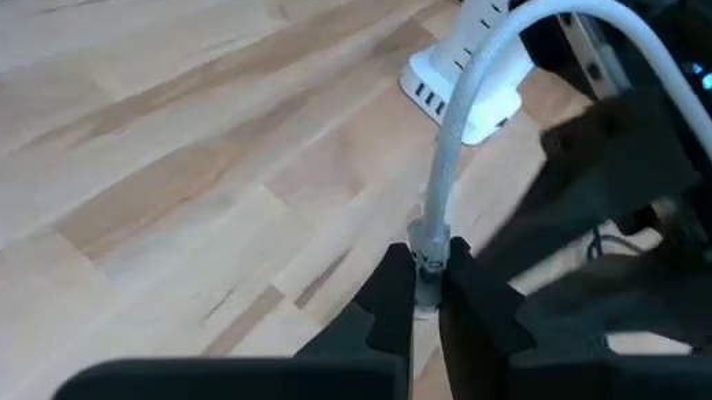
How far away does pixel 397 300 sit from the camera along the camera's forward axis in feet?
0.242

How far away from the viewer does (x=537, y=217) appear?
12.6 cm

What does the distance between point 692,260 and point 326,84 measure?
0.833ft

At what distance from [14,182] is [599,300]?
0.243 metres

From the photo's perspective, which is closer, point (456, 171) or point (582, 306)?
point (582, 306)

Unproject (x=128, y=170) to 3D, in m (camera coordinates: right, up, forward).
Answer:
(-0.116, 0.015, 0.233)

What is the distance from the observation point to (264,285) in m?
0.223

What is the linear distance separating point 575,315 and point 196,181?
19.5 centimetres

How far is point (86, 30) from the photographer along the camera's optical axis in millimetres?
275

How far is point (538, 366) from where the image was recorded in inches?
2.01

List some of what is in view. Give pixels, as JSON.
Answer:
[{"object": "white cable", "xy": [456, 119]}]

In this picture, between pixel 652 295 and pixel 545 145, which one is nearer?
pixel 652 295

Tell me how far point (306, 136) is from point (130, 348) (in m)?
0.154

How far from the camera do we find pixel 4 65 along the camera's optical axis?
24.2cm

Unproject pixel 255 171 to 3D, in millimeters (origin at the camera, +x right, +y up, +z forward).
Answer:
(-57, 16, 259)

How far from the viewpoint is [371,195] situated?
0.915ft

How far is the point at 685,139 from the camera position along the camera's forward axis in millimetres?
121

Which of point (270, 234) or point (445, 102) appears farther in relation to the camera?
point (445, 102)
